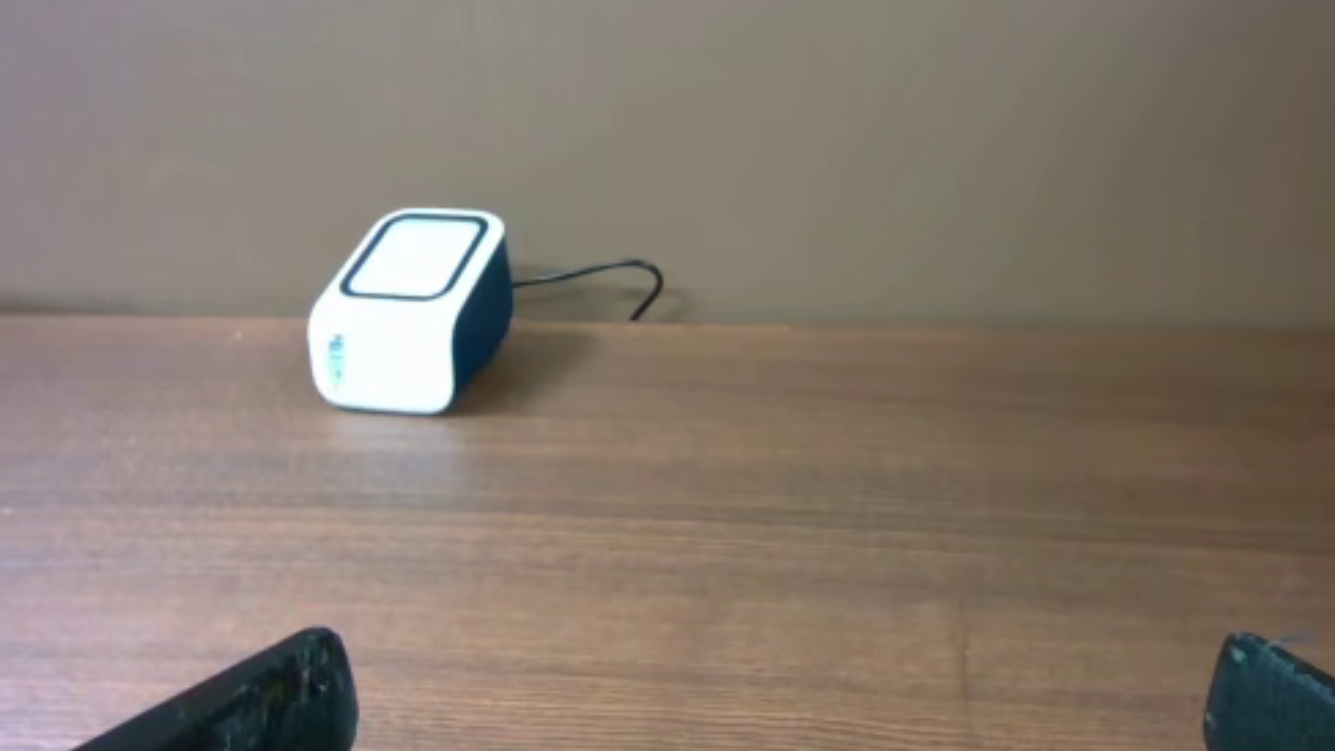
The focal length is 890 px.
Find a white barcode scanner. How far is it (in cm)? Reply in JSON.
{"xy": [415, 308], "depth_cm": 50.4}
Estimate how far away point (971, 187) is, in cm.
60.2
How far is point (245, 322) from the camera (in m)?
0.638
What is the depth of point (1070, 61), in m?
0.563
